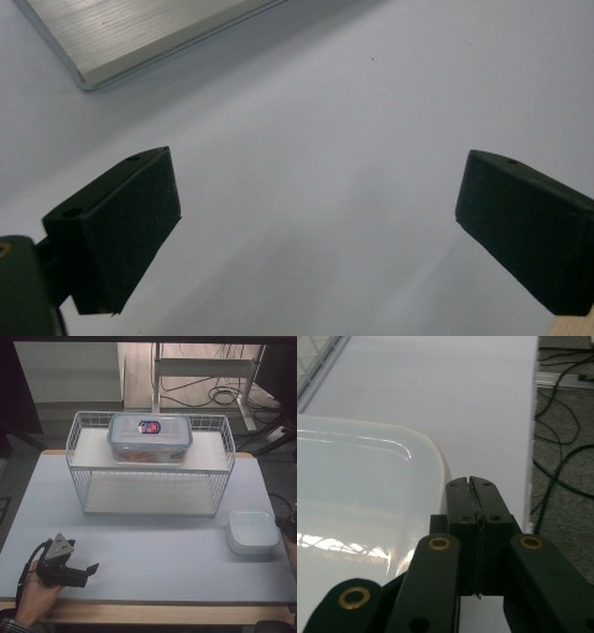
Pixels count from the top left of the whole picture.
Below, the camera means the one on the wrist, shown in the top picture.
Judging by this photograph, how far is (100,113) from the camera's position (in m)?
0.180

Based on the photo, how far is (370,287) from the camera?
0.423 feet

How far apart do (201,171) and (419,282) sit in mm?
117

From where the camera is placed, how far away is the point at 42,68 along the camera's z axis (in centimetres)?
20.1

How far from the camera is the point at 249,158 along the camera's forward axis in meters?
0.164

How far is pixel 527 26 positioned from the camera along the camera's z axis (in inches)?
9.27

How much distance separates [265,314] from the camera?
0.403ft

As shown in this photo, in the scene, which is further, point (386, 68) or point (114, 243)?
point (386, 68)

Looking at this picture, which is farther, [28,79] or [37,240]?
[28,79]

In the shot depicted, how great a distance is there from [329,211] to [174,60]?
5.85 inches

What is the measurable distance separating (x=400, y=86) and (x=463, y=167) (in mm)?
66

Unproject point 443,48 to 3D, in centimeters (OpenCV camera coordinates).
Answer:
(10.6, -8.7, 21.8)

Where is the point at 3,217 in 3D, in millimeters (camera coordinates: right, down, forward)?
(-139, 24, 144)

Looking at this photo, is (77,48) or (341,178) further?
(77,48)

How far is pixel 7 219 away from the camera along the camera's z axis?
143 millimetres

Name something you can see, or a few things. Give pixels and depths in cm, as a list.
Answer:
- metal-edged board [139, 32]: 19.8 cm

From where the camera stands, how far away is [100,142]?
16.8 centimetres

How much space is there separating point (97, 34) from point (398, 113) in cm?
19.9
